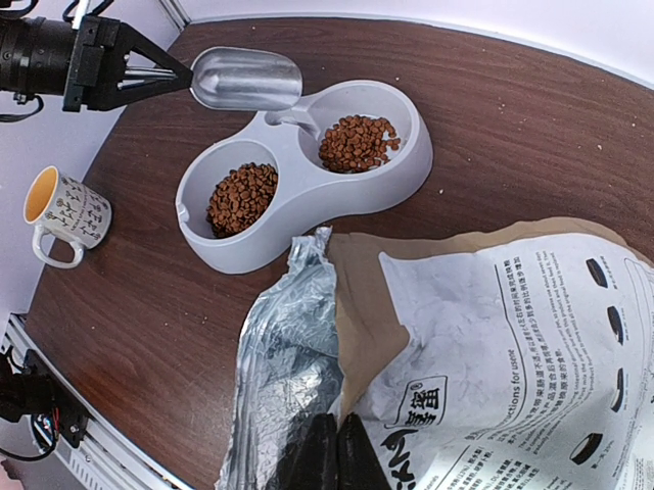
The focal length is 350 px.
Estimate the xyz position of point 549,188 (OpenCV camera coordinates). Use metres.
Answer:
(0.241, -0.061, 0.330)

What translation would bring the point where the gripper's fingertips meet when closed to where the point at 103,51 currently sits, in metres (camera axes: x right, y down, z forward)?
(-0.151, -0.180, 0.076)

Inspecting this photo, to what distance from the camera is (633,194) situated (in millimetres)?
301

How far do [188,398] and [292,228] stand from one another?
0.227 meters

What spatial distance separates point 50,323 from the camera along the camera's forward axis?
42.7 cm

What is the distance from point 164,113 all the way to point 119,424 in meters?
0.481

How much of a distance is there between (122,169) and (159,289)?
240 millimetres

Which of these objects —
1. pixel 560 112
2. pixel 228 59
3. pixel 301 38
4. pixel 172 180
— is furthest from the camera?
pixel 301 38

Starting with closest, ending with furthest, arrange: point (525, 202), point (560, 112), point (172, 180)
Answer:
point (525, 202)
point (560, 112)
point (172, 180)

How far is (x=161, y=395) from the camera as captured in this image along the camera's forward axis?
0.348 meters

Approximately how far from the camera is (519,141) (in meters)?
0.356

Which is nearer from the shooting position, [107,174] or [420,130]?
[420,130]

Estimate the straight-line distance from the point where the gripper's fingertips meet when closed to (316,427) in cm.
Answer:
1.4

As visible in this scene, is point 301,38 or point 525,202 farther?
point 301,38

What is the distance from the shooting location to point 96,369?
37.9 centimetres

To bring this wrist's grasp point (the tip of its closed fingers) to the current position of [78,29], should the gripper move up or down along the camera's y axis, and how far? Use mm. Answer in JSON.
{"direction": "up", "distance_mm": 201}

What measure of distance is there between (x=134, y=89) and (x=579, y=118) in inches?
19.21

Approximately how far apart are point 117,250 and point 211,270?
0.578 ft

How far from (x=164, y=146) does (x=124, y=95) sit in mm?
294

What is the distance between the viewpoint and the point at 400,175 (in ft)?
1.092

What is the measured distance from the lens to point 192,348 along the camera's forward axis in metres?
0.360

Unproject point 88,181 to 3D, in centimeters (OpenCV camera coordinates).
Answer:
(-43.5, -11.0, 50.7)

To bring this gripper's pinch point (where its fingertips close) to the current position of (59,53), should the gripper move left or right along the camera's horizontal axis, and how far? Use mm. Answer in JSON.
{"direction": "left", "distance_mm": 186}

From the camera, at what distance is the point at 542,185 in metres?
0.334

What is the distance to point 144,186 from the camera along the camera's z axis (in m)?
0.461

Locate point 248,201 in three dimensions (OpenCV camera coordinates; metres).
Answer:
(-0.091, -0.045, 0.370)

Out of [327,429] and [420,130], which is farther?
[420,130]
